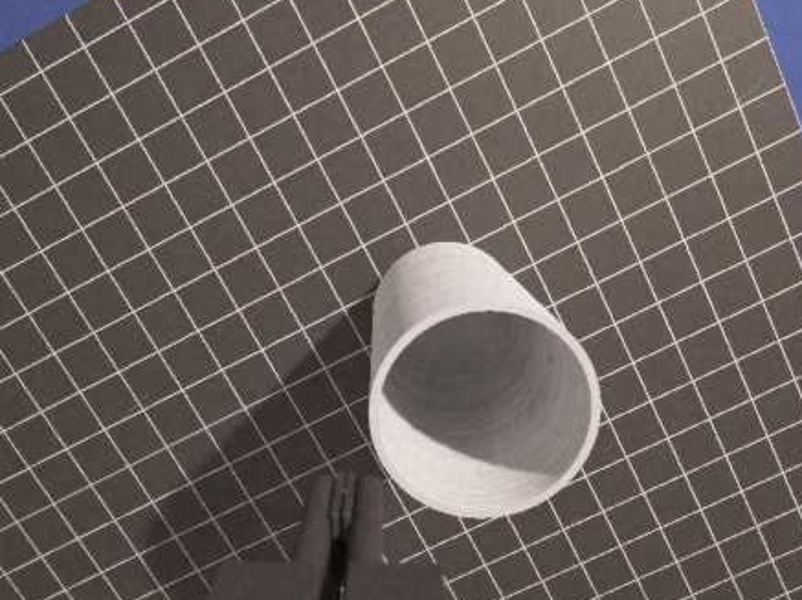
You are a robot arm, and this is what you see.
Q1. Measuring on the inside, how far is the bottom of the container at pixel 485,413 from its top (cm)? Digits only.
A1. 12.2

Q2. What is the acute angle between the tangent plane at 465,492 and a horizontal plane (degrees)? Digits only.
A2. 90

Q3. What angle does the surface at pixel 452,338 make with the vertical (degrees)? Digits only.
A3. 90

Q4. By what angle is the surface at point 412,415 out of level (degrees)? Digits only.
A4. 90

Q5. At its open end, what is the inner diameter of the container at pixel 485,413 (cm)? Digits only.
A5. 7.0

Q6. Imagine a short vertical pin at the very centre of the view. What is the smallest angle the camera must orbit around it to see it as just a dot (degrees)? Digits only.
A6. 14

